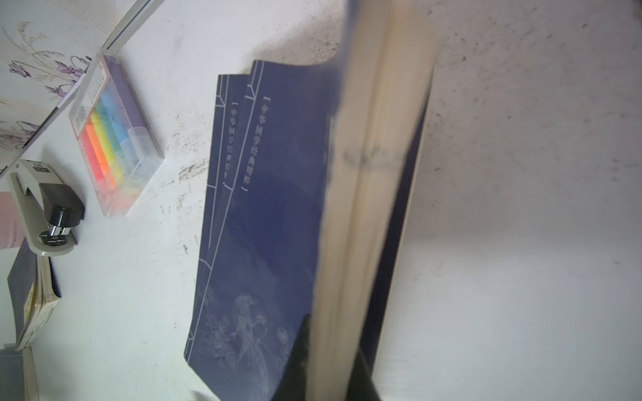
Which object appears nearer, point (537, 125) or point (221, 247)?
point (537, 125)

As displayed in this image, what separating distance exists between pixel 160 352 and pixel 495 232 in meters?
0.296

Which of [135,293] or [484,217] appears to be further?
[135,293]

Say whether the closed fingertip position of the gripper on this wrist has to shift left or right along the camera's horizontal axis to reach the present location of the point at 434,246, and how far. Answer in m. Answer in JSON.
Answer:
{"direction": "right", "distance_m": 0.059}

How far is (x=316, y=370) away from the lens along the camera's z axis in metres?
0.067

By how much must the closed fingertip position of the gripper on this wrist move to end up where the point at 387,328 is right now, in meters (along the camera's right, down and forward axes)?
(0.038, 0.019, 0.035)

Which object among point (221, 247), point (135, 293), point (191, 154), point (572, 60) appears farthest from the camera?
point (135, 293)

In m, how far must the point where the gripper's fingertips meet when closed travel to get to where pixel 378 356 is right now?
0.062

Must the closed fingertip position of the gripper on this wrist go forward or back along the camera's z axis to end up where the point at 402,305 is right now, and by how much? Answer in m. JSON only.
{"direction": "forward", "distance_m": 0.031}

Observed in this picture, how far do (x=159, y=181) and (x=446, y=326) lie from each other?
252 mm

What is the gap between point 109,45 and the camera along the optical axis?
268 millimetres

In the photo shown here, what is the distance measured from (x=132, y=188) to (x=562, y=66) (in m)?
0.323

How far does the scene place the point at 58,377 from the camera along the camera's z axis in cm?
32.5

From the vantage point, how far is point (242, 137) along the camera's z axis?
0.140 metres

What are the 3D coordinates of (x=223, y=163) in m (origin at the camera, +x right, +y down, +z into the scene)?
(-0.066, -0.023, 0.153)

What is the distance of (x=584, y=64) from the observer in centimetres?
9.4

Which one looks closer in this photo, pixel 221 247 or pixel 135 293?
pixel 221 247

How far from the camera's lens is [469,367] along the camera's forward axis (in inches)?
4.49

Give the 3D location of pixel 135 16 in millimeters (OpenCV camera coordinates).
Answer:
(-188, -173, 227)

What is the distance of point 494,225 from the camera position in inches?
4.24

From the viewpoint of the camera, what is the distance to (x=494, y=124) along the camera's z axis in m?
0.106

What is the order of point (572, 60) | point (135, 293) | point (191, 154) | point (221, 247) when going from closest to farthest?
point (572, 60) → point (221, 247) → point (191, 154) → point (135, 293)

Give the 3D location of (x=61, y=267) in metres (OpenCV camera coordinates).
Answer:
(-0.358, 0.088, 0.310)

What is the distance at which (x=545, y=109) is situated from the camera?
99 mm

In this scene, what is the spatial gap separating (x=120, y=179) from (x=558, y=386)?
347 mm

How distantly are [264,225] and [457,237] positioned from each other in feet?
0.325

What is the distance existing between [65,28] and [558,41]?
44.9 cm
